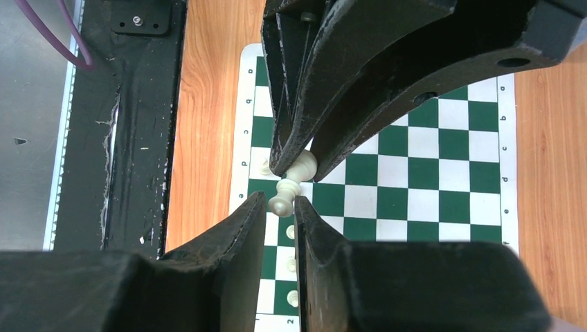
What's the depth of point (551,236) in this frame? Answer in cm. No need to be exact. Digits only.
34
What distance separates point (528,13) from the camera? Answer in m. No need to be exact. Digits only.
0.07
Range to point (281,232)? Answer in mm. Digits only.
337
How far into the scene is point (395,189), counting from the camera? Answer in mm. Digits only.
345
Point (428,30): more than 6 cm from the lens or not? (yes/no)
yes
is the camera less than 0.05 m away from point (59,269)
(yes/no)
yes
